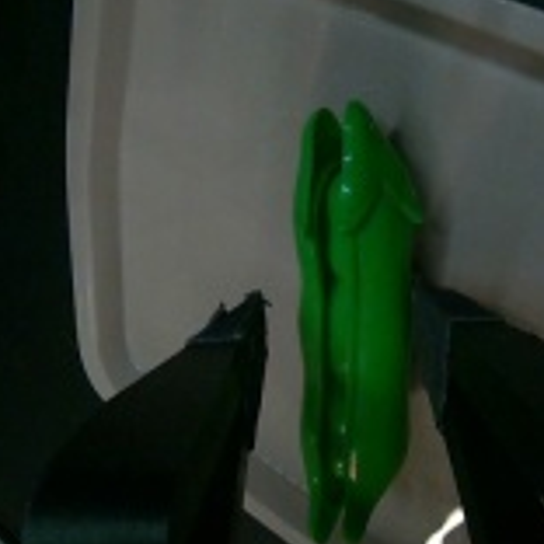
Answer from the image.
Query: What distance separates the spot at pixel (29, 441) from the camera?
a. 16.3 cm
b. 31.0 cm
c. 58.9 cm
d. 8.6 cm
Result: b
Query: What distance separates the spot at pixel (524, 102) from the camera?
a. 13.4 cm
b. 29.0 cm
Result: a
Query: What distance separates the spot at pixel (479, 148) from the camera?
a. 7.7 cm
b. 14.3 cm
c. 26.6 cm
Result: b
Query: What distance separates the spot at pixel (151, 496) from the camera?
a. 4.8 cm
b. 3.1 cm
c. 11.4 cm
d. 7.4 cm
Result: d
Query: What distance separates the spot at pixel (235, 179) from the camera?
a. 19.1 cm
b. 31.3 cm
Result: a
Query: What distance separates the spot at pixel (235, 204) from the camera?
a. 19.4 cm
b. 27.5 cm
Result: a
